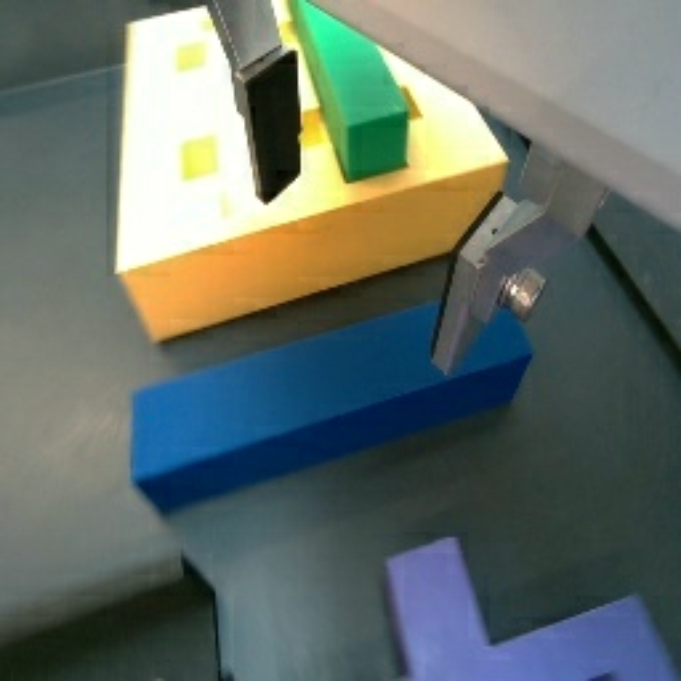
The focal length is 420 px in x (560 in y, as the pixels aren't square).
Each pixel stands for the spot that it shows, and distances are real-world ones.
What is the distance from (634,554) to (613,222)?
163 millimetres

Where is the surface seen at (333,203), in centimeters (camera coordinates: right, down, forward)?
(0.1, -5.9, 23.7)

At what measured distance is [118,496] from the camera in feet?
0.727

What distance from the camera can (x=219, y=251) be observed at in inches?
9.11

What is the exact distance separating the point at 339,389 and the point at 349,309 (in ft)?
0.252

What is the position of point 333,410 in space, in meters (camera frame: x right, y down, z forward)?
(0.000, 0.025, 0.198)

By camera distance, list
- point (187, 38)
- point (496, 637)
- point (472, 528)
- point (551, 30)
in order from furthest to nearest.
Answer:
1. point (187, 38)
2. point (472, 528)
3. point (496, 637)
4. point (551, 30)

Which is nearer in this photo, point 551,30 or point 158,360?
point 551,30

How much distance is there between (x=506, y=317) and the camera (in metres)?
0.217

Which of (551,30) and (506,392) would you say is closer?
(551,30)

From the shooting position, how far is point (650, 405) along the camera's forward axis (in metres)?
0.232

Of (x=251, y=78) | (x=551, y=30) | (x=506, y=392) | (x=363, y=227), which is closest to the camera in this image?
(x=551, y=30)

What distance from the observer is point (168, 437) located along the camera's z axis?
0.639 feet

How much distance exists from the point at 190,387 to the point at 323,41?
18.4 cm

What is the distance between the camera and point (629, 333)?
25.4 cm

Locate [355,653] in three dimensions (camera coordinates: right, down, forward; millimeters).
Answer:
(10, 105, 185)

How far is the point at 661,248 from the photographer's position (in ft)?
0.825

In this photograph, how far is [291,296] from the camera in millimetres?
270

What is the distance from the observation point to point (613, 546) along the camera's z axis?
0.655ft

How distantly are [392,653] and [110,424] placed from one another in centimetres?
18.0

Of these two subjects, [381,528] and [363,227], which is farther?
[363,227]

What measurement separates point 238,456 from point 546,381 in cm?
17.7

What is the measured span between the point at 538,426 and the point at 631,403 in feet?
0.184
